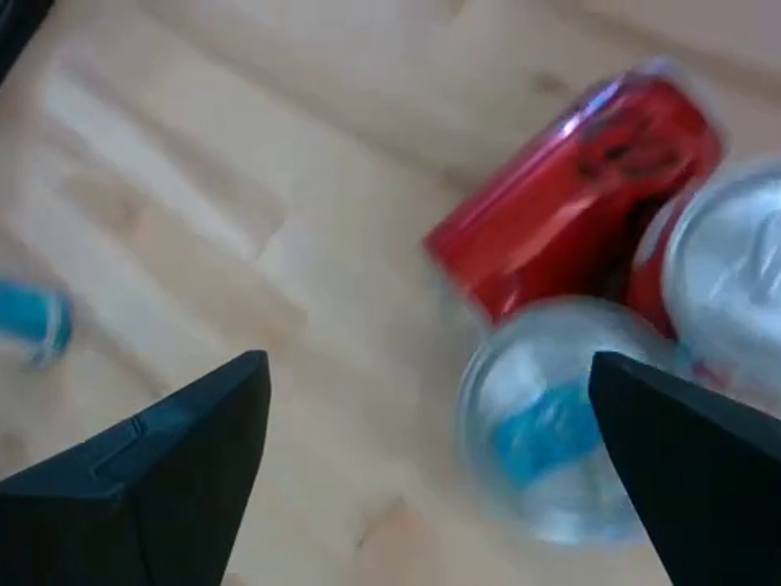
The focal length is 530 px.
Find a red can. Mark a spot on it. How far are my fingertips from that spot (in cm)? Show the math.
Where the fingertips would meet: at (447, 381), depth ≈ 10.9 cm
Red can: at (536, 238), depth ≈ 20.2 cm
Forward = object depth - fingertip depth = 20.2 - 10.9 = 9.3 cm
Right of the fingertips ≈ 4.3 cm
Down from the fingertips ≈ -3.8 cm
Straight-line distance = √(forward² + right² + down²) = √(9.3² + 4.3² + (-3.8)²) = 10.9 cm
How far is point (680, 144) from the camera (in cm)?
19.6
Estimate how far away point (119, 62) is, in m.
0.373
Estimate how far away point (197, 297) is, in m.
0.318
